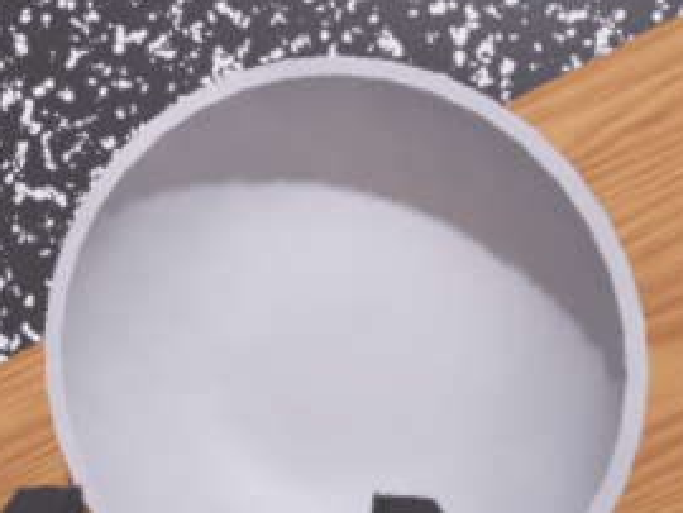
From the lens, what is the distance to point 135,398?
6.47 inches

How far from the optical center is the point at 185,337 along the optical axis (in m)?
0.170

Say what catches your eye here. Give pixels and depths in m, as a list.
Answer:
- bowl [342,347]: 0.169 m

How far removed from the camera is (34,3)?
0.176 meters

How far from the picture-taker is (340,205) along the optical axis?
6.58 inches
